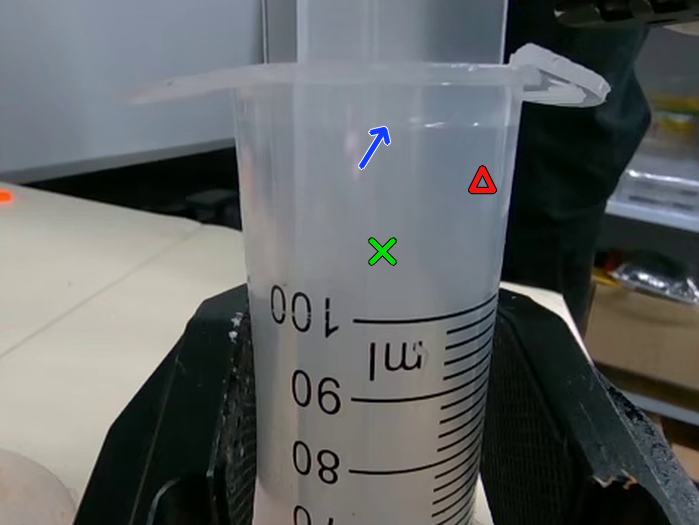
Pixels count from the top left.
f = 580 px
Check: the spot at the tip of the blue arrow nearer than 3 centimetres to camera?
No.
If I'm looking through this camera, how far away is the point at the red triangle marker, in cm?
7.2
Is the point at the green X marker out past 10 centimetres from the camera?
No.
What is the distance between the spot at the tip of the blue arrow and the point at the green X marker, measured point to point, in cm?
1.4
